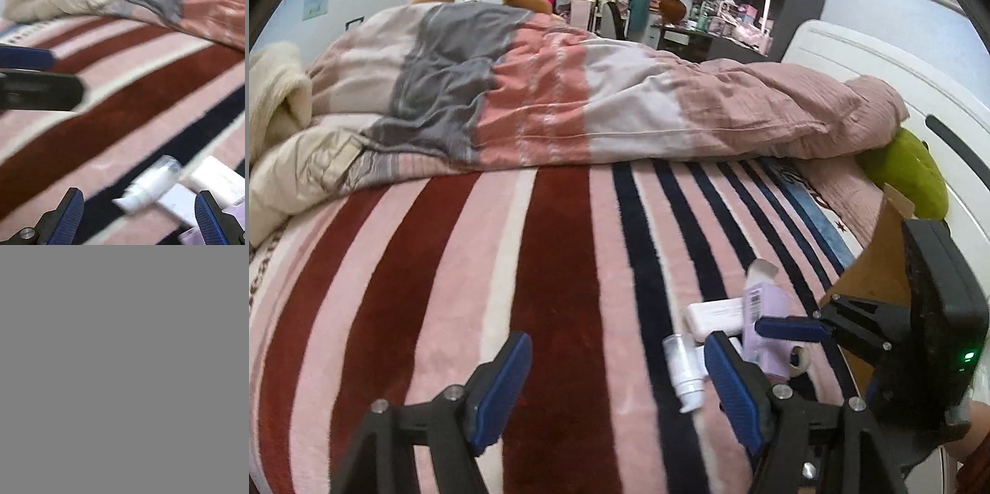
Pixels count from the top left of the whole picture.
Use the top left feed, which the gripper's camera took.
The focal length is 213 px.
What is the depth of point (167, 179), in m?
0.184
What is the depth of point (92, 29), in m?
0.416
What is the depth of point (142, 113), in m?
0.245
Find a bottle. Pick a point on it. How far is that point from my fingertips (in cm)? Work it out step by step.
Where the fingertips would meet: at (137, 197), depth ≈ 12.9 cm
Bottle: at (150, 183), depth ≈ 17.8 cm
Forward = object depth - fingertip depth = 17.8 - 12.9 = 4.9 cm
Right of the fingertips ≈ 1.2 cm
Down from the fingertips ≈ 0.1 cm
Distance = √(forward² + right² + down²) = √(4.9² + 1.2² + 0.1²) = 5.0 cm
